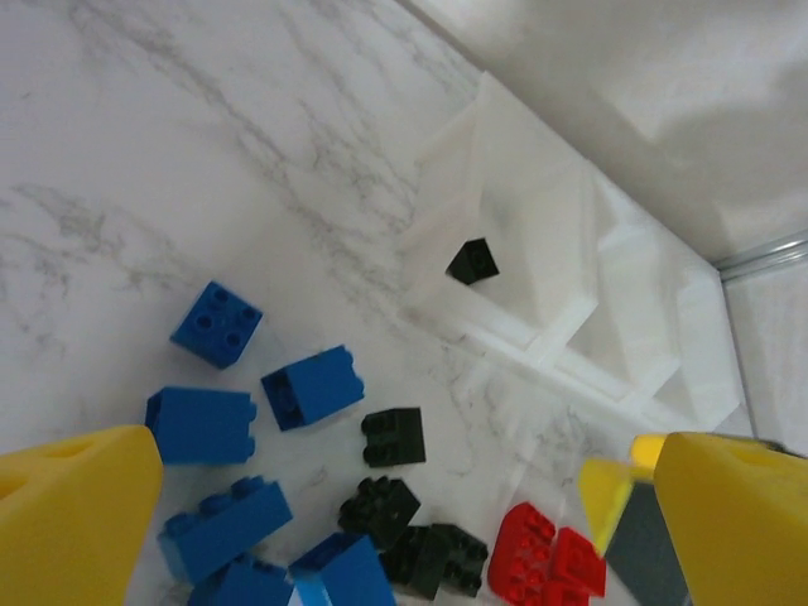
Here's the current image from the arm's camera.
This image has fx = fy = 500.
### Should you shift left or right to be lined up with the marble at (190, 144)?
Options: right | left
left

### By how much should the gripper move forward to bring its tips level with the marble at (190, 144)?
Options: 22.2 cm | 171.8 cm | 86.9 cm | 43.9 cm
22.2 cm

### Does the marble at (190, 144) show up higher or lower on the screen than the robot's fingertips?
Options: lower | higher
higher

